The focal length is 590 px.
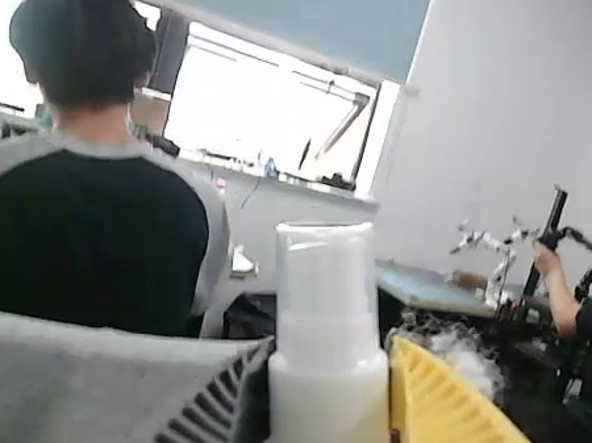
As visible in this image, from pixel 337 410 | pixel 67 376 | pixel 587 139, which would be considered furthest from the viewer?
pixel 587 139

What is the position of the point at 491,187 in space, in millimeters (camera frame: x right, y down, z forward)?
(1208, -212, 3596)

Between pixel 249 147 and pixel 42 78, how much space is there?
2.384 meters

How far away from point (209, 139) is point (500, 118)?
5.745 ft

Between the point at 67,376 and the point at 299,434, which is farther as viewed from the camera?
the point at 67,376

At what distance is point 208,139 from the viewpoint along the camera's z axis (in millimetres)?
3266

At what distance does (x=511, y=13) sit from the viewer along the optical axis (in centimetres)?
350.4

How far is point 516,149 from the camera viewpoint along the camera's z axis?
361.0 cm

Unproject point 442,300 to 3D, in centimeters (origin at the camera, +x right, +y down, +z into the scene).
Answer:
(64.6, 34.8, 256.8)

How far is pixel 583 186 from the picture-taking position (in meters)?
3.679

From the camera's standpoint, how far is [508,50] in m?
3.528

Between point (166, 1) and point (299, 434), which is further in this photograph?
point (166, 1)

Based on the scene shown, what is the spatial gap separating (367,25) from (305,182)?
93.0 cm

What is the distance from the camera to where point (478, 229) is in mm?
3610

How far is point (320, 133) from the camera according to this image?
11.186 ft

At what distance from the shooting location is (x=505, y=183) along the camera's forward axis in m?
3.618

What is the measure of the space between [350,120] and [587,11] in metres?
1.690

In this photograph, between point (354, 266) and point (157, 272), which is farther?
point (157, 272)

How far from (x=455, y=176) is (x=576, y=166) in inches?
35.28

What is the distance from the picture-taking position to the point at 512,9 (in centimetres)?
350.4

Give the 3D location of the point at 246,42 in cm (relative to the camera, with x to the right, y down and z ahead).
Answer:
(-26.2, -95.9, 323.4)

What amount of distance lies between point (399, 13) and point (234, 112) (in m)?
1.077

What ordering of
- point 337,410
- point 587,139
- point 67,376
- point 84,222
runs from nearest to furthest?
point 337,410 < point 67,376 < point 84,222 < point 587,139
